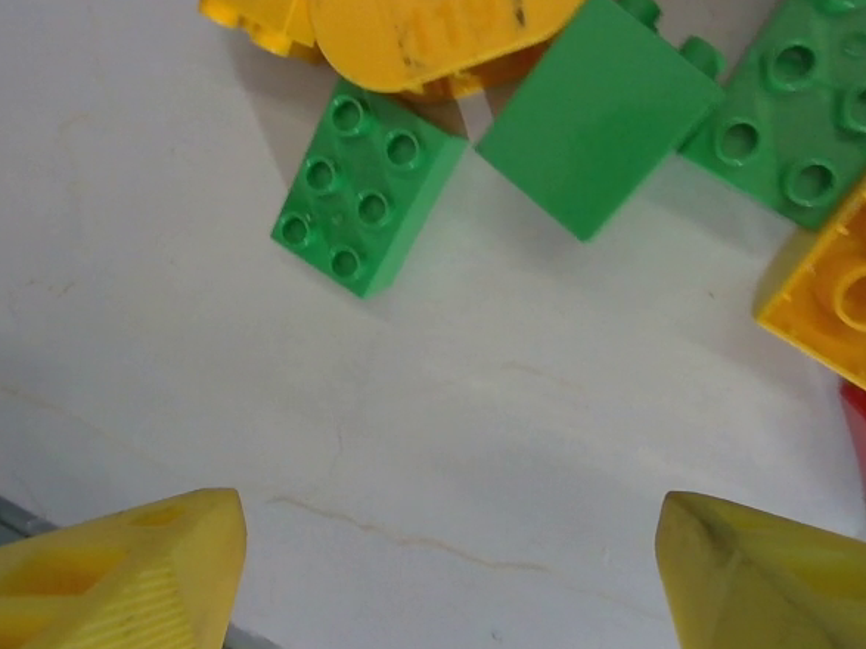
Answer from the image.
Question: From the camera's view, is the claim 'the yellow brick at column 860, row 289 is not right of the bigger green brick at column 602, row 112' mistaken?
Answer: Yes

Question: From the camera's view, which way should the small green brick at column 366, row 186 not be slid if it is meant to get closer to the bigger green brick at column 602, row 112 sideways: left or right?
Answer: Left

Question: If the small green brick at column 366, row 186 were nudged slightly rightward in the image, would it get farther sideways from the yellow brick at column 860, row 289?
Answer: No

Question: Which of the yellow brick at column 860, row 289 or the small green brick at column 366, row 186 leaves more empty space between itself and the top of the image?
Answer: The yellow brick

